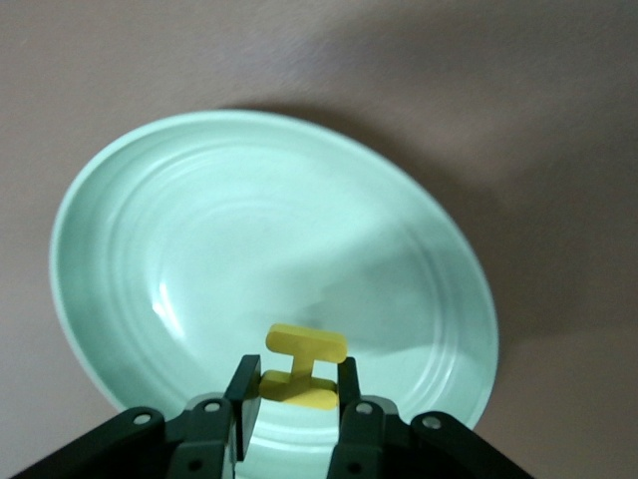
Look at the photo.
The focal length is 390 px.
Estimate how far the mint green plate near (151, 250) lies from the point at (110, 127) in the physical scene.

0.059 m

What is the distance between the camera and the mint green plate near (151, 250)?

0.189 m

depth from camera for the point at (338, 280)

0.174 m

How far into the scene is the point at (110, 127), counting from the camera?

0.167 m

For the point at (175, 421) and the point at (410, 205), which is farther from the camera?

the point at (410, 205)

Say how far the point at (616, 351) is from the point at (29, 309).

0.307 m

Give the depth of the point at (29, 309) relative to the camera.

0.230 m

